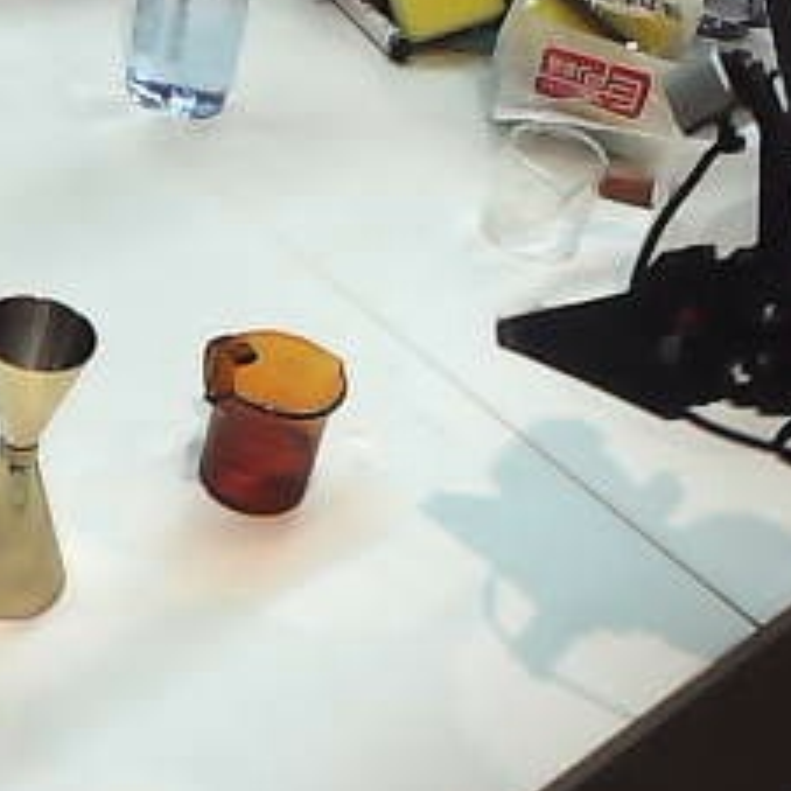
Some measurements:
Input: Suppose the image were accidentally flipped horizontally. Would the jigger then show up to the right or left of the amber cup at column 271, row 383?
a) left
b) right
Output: b) right
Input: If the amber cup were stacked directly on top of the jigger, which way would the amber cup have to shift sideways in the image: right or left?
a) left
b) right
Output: a) left
